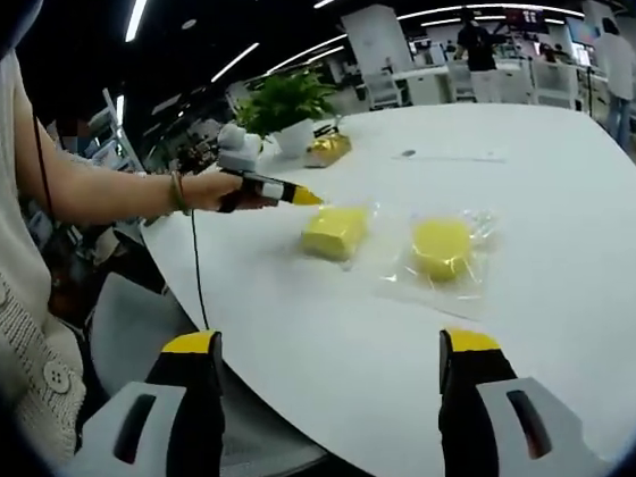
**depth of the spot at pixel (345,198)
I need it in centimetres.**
Close to 50.2 centimetres.

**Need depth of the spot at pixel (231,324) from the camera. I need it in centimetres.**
I'd estimate 34.2 centimetres.

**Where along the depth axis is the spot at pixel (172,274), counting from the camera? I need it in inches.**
I'd estimate 21.9 inches.

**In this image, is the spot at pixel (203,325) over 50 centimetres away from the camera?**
Nope

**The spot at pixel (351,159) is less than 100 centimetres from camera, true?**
Yep

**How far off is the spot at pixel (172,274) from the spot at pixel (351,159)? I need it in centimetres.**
About 60.1 centimetres, straight-line.

